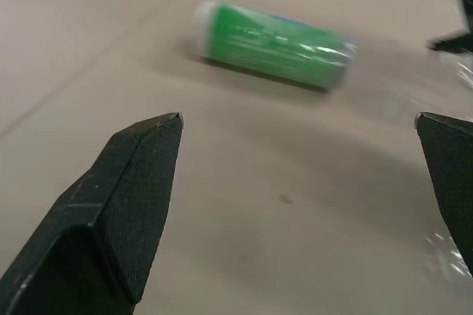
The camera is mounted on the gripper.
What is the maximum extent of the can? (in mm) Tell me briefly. around 133 mm
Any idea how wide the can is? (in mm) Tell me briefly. I'd say 51 mm.
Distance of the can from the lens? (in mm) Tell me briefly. Depth: 292 mm.
